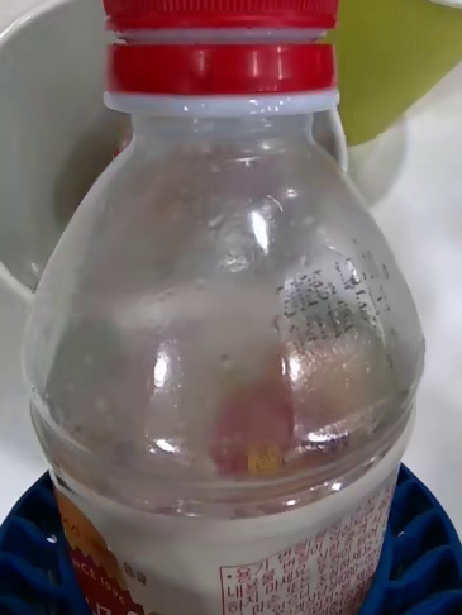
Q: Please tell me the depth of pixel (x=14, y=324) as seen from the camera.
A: 44.7 centimetres
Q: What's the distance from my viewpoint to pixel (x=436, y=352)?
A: 50.7 centimetres
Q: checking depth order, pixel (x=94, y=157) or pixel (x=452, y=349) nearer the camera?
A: pixel (x=94, y=157)
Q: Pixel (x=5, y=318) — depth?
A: 44.7 centimetres
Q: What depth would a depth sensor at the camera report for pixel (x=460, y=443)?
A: 49.3 centimetres
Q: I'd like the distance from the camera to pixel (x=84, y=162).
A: 38.1 centimetres
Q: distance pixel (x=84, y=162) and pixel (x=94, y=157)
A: 1.0 centimetres
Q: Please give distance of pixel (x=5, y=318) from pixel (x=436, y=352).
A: 41.8 centimetres
